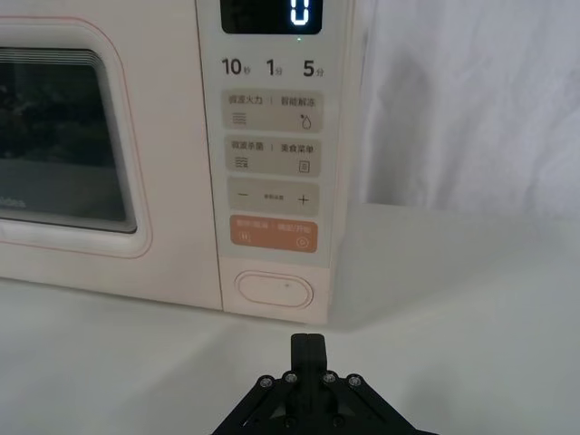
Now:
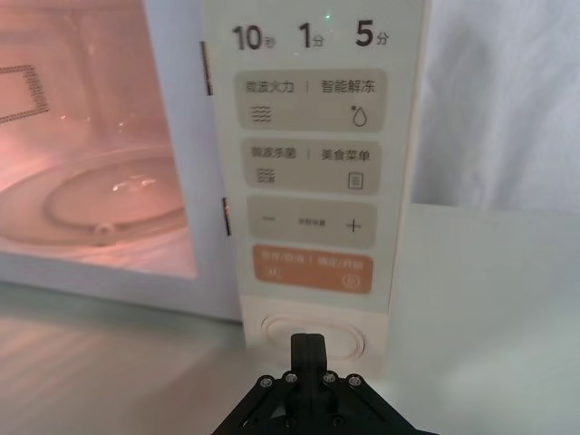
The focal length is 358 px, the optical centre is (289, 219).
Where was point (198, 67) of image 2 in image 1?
[196, 84]
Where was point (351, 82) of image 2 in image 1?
[300, 99]
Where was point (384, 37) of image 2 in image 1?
[321, 71]
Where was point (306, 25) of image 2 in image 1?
[271, 61]
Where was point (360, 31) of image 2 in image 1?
[305, 67]
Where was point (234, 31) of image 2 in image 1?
[222, 61]
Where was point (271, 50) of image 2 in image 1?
[247, 75]
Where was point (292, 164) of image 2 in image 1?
[260, 154]
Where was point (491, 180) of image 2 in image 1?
[433, 185]
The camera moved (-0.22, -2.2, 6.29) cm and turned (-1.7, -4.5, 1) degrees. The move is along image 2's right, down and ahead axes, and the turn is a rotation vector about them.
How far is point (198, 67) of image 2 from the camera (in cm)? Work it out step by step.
In image 1: (196, 84)
Lens distortion: small
Without the rotation = (196, 84) rotated by (1.7, 4.5, -1) degrees = (222, 76)
Parallax in x = 222 - 198 = 24 px
Pixels from centre = 222 - 289 = -67 px
Depth = (focal length * move right - pixels from centre * move ahead) / parallax = (358 * (-0.22) - (-67) * 6.29) / 24 = (-78.76 - (-421.43)) / 24 = 342.67 / 24 = 14.3 cm
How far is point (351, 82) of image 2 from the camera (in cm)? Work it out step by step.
In image 1: (300, 99)
Lens distortion: small
Without the rotation = (300, 99) rotated by (1.7, 4.5, -1) degrees = (326, 86)
Parallax in x = 326 - 351 = -25 px
Pixels from centre = 326 - 289 = 37 px
Depth = (focal length * move right - pixels from centre * move ahead) / parallax = (358 * (-0.22) - 37 * 6.29) / (-25) = (-78.76 - 232.73) / (-25) = -311.49 / (-25) = 12.5 cm
